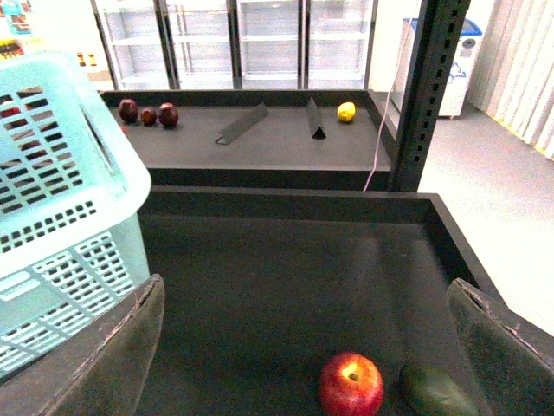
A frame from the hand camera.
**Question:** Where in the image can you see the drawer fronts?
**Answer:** No drawer fronts in view, so I can't say.

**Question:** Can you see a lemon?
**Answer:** yes

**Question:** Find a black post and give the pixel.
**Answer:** (428, 96)

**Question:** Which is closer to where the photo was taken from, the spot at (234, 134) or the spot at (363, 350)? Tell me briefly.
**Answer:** Looks like the spot at (363, 350).

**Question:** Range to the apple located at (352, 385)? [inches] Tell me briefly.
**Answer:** About 16.6 in from the camera.

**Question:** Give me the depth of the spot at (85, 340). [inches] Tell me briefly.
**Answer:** Somewhere near 2.8 in.

